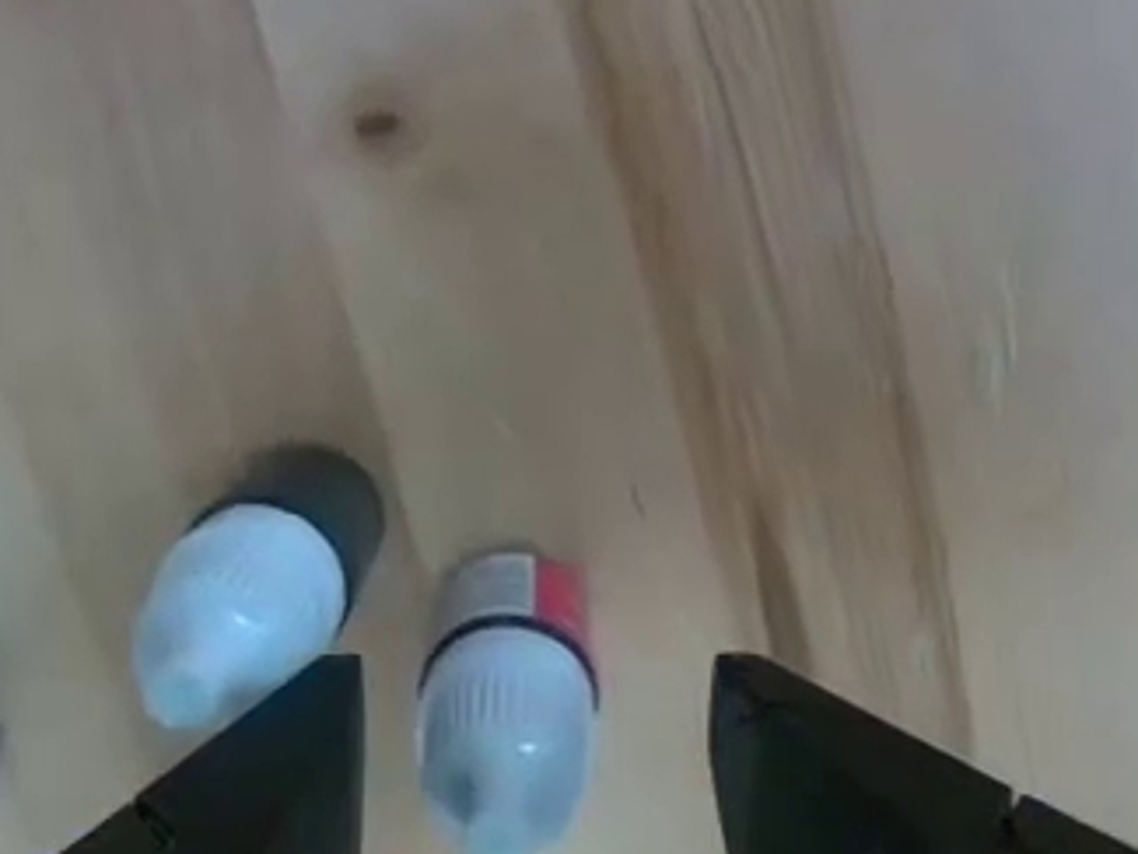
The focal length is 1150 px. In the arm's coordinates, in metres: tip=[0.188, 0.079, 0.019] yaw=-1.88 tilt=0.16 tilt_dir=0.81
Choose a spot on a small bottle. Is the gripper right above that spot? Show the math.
Small bottle: pixel (509, 684)
Spot straight below the gripper: (562, 718)
Offset right in the picture: about -0.006 m
Offset up in the picture: about 0.004 m
Picture right, in the arm's axes = (cos(yaw), sin(yaw)) = (cos(-1.88), sin(-1.88)) = (-0.304, -0.953)
Picture up, in the arm's axes = (-sin(yaw), cos(yaw)) = (0.953, -0.304)
Move = offset right * picture right + offset up * picture up = -0.006 * (-0.304, -0.953) + 0.004 * (0.953, -0.304) = (0.006, 0.005) m
New position = tip + move = (0.188, 0.079) + (0.006, 0.005) = (0.194, 0.084) m
Distance to move = sqrt(0.006^2 + 0.005^2) = 0.008 m
Lined up (within 0.02 m)? 0.008 < 0.02, so yes
